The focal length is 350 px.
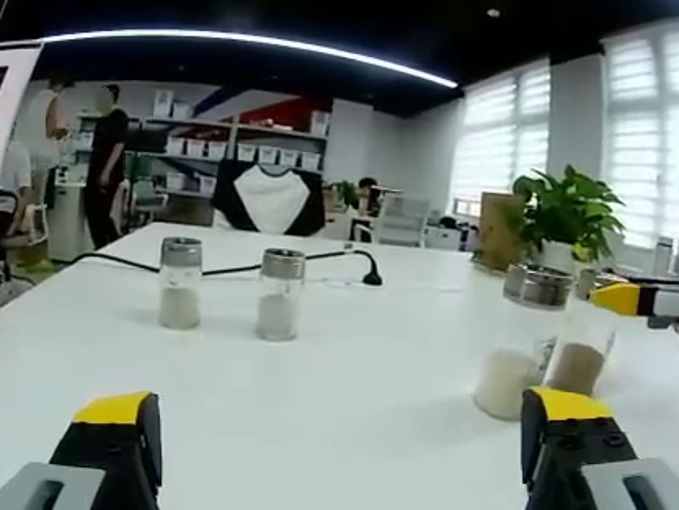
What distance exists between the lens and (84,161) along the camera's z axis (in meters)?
4.057

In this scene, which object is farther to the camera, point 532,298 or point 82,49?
point 82,49

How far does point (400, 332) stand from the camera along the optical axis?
0.409 m

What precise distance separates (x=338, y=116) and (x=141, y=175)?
3027mm

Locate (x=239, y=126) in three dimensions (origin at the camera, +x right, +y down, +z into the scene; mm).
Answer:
(-1479, -1868, 4642)

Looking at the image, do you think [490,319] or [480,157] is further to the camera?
[480,157]

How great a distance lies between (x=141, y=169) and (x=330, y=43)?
8.611ft

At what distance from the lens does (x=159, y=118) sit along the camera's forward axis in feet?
13.995

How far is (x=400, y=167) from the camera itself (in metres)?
5.278

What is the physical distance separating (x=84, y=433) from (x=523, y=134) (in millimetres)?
3703

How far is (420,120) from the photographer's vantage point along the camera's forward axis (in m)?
5.082

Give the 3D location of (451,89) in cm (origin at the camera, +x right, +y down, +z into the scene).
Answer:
(151.3, -223.8, 409.6)

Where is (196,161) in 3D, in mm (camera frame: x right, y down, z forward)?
(-2109, -1368, 4621)

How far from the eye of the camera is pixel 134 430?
0.253ft

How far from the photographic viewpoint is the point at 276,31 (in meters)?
3.281

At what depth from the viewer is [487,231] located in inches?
41.63

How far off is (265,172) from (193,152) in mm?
3898

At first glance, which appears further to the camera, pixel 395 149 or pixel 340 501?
pixel 395 149

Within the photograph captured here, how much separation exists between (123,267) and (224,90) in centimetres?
496.2

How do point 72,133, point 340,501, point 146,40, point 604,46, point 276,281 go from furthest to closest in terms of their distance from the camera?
point 72,133, point 146,40, point 604,46, point 276,281, point 340,501

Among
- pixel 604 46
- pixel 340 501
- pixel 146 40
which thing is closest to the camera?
pixel 340 501

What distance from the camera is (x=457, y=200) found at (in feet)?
13.409

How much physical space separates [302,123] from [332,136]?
19.27 inches
